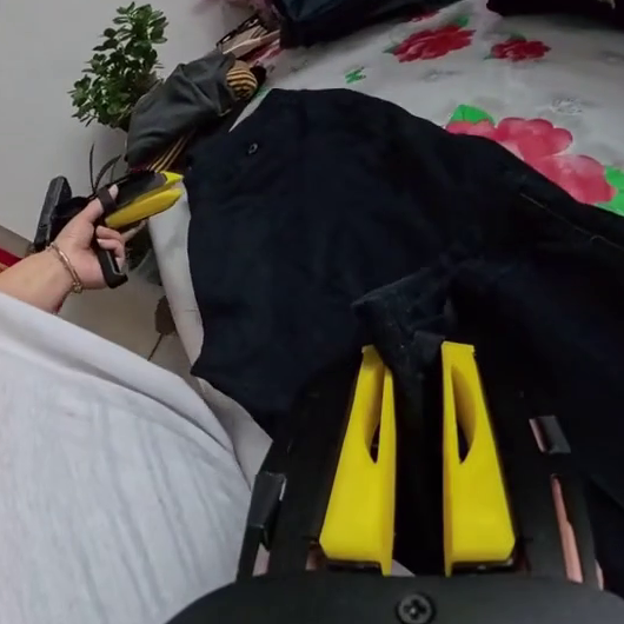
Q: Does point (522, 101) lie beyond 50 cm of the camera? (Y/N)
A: N
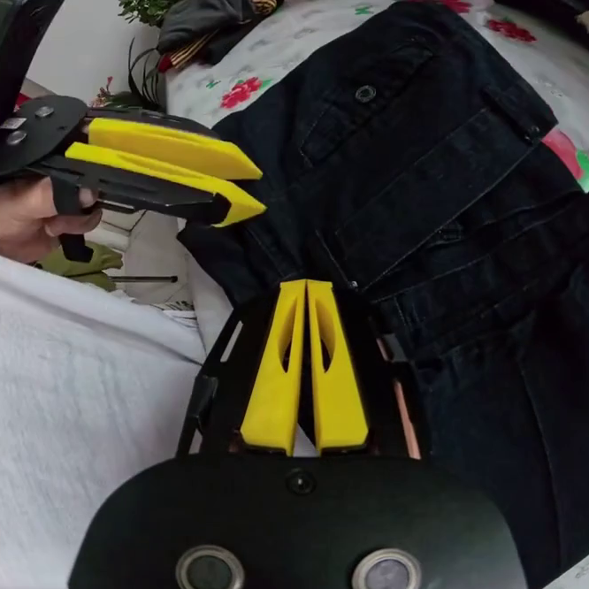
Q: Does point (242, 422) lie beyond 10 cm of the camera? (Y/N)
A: N
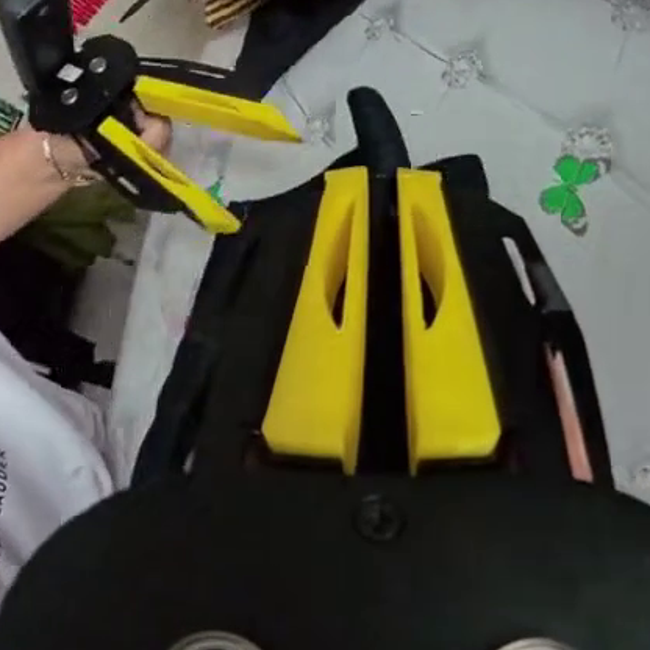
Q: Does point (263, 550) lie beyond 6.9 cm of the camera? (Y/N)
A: N
